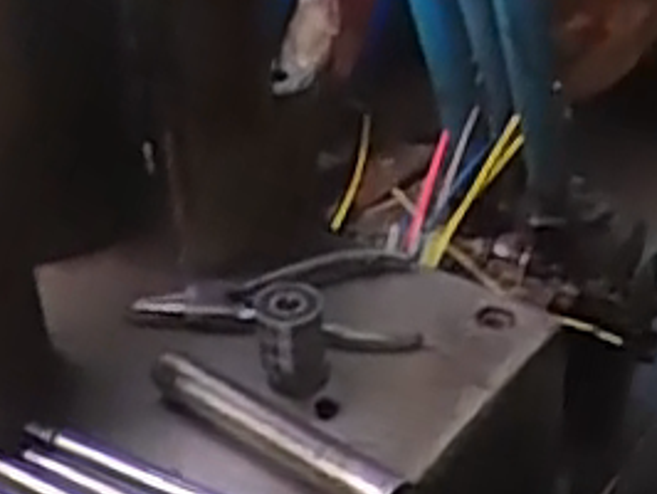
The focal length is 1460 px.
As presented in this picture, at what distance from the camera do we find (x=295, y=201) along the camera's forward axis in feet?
2.463

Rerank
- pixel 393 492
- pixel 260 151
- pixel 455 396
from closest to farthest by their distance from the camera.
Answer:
pixel 393 492 < pixel 455 396 < pixel 260 151

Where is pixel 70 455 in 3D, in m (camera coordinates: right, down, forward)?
(-0.110, 0.090, 0.638)

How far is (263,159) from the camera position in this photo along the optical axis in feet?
2.452

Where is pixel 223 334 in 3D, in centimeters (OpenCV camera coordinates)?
(-5.0, 4.3, 71.1)

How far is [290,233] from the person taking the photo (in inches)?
29.71

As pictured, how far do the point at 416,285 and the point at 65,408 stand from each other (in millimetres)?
186

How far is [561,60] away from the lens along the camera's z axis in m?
1.400

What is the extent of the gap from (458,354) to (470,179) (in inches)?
9.02

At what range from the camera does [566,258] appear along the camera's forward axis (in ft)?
2.912

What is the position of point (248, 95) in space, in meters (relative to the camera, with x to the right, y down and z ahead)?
(-0.039, -0.075, 0.737)

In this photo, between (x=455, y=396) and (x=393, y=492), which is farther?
(x=455, y=396)

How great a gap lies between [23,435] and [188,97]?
0.186 metres

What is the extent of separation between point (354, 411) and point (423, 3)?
309 millimetres

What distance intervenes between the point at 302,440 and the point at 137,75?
0.704ft

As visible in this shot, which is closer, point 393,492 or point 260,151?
point 393,492

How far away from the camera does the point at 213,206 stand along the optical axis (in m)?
0.755

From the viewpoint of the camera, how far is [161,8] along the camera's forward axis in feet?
2.356

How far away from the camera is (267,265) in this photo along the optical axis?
2.500 feet

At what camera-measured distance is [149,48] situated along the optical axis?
731 millimetres

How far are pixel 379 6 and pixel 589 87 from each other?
0.480m

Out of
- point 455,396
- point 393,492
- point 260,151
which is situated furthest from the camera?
point 260,151
